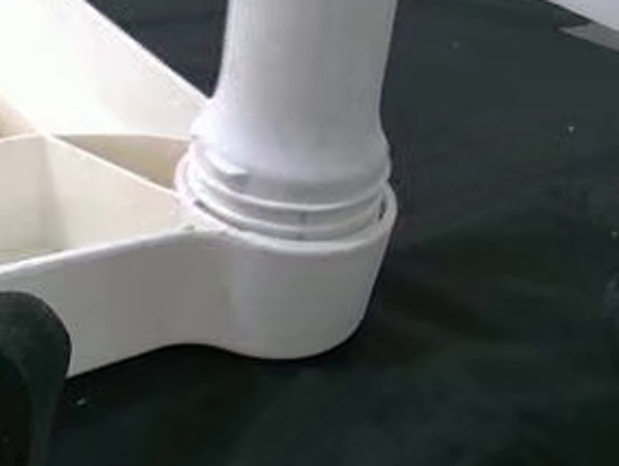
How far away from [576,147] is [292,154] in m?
0.21

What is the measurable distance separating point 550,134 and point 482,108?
0.104ft

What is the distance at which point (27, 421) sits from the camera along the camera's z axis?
86mm

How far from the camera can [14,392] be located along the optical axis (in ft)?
0.28

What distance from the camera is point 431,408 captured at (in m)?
0.22

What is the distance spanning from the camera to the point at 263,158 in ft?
0.65

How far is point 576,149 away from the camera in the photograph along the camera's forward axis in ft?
1.21

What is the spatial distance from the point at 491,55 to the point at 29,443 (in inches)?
15.87

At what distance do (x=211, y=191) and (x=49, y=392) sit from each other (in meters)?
0.11

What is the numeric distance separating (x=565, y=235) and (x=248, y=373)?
0.14 metres

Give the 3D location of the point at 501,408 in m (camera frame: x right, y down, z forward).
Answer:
(0.048, 0.044, 0.225)

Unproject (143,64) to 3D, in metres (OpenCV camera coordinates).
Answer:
(-0.048, -0.048, 0.255)

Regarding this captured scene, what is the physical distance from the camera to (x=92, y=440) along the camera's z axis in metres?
0.19

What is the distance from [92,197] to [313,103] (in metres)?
0.07

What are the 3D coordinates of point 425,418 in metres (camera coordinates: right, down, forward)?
(0.028, 0.045, 0.217)

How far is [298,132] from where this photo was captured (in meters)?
0.20

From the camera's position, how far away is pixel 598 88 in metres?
0.44

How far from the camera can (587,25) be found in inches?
20.67
